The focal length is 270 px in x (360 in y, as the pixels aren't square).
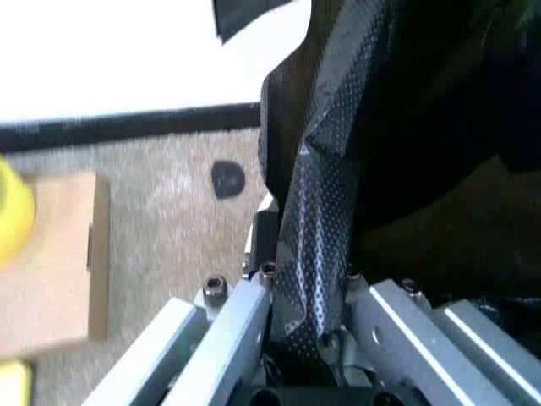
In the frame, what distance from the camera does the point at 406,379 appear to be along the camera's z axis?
0.068 metres

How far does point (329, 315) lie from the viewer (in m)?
0.081

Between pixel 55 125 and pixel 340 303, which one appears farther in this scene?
pixel 55 125

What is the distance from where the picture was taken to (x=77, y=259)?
36.5 centimetres

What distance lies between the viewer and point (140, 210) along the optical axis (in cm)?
46.0

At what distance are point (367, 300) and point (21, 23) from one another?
0.446 meters

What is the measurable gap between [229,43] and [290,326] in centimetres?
40.1

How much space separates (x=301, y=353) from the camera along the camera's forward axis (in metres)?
0.080

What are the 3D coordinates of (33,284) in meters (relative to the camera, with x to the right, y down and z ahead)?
(-0.302, 0.076, 0.345)

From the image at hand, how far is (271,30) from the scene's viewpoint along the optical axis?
416 millimetres

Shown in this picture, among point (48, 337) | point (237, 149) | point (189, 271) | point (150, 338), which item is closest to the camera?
point (150, 338)

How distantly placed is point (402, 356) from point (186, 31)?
405 mm

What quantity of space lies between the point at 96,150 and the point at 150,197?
0.120 m

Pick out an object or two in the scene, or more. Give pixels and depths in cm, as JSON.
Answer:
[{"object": "garbage bag", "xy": [319, 244], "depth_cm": 8.4}]

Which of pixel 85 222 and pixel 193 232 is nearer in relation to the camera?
pixel 85 222

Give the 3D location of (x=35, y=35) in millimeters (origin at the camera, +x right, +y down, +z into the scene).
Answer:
(-291, -159, 337)

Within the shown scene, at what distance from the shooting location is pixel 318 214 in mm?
85

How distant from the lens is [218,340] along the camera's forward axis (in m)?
0.068
